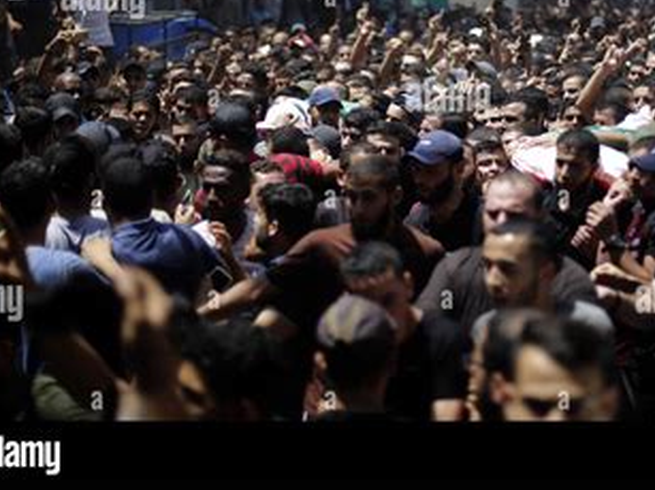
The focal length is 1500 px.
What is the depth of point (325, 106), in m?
8.312
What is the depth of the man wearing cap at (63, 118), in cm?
735.5
